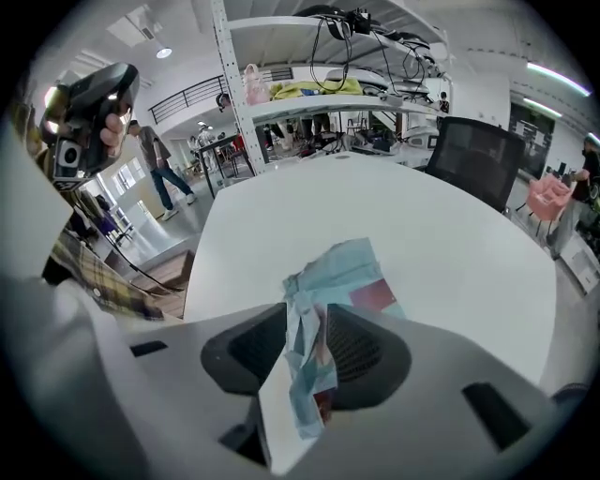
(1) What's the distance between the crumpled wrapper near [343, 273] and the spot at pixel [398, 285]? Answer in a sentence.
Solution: The distance separating the crumpled wrapper near [343, 273] and the spot at pixel [398, 285] is roughly 6.4 cm.
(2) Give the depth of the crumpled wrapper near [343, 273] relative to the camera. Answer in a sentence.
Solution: Seen from the camera, the crumpled wrapper near [343, 273] lies at a depth of 13.7 cm.
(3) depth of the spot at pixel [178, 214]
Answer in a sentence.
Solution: Seen from the camera, the spot at pixel [178, 214] lies at a depth of 183.4 cm.
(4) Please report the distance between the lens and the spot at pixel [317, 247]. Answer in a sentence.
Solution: From the lens, the spot at pixel [317, 247] is about 19.4 cm away.
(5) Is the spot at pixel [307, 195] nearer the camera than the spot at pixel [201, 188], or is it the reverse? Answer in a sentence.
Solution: The spot at pixel [307, 195] and the spot at pixel [201, 188] differ in depth, and the closer of them is the spot at pixel [307, 195].
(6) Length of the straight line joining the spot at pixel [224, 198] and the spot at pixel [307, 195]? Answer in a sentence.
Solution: As the crow flies, the spot at pixel [224, 198] to the spot at pixel [307, 195] is 29.0 cm.
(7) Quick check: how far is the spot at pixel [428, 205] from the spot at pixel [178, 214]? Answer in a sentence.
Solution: The distance of the spot at pixel [428, 205] from the spot at pixel [178, 214] is about 279.2 cm.
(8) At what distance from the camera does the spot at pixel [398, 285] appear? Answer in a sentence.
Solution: The image puts the spot at pixel [398, 285] at a depth of 13.0 cm.
